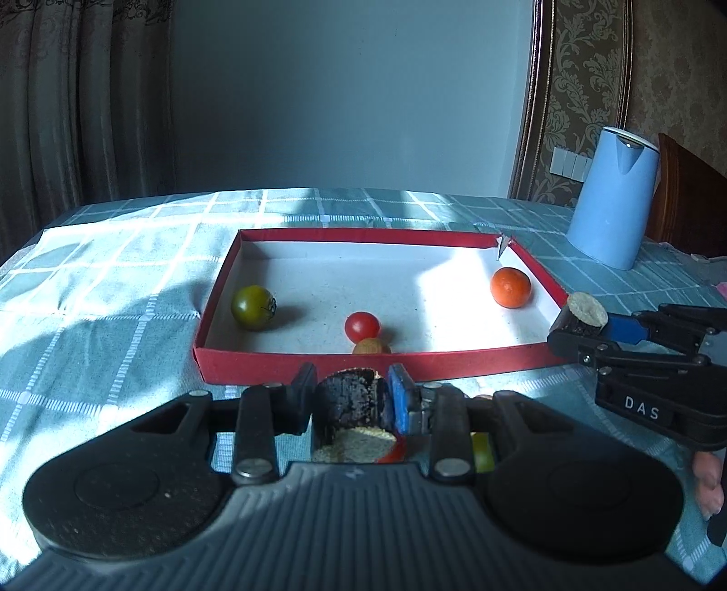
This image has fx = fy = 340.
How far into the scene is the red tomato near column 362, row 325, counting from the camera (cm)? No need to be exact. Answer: 25cm
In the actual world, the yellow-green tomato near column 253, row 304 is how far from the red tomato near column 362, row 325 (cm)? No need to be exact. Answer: 8cm
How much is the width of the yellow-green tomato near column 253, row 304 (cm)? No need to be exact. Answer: 3cm
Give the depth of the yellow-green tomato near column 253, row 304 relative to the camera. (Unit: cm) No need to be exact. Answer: 25cm
